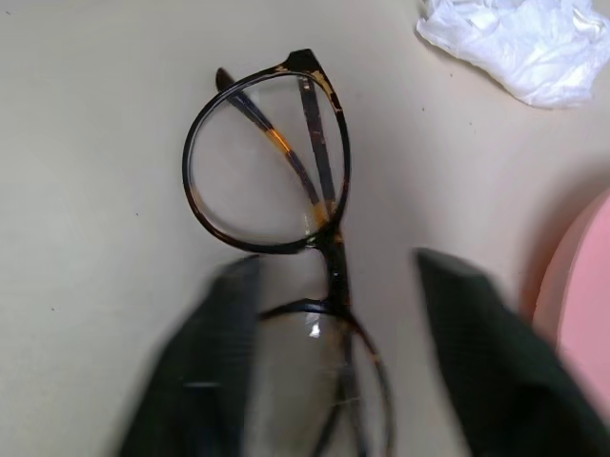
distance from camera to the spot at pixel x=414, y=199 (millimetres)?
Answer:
Somewhere near 137 millimetres.
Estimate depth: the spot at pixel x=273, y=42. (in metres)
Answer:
Somewhere near 0.13 metres.
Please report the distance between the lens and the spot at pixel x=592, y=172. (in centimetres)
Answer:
It's about 18 centimetres away.
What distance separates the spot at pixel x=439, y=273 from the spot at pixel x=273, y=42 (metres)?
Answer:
That's roughly 0.09 metres.
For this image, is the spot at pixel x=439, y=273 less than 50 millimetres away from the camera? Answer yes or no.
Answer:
no
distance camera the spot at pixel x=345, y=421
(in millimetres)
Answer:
Close to 110 millimetres.
